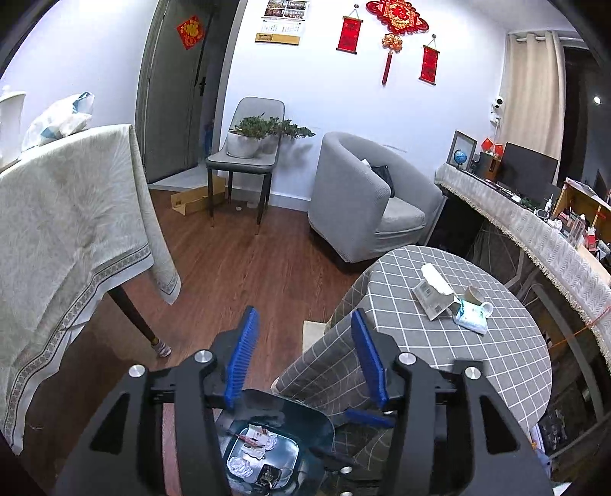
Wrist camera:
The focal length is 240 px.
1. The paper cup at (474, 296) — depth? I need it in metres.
Maybe 0.369 metres.
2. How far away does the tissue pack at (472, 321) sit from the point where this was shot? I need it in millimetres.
Depth: 311 millimetres.
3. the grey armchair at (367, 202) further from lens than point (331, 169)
No.
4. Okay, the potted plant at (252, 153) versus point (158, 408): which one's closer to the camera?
Should be point (158, 408).
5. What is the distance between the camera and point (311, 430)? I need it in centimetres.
Depth: 44.5 centimetres.
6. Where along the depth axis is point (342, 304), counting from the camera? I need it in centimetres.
About 52.9 centimetres.
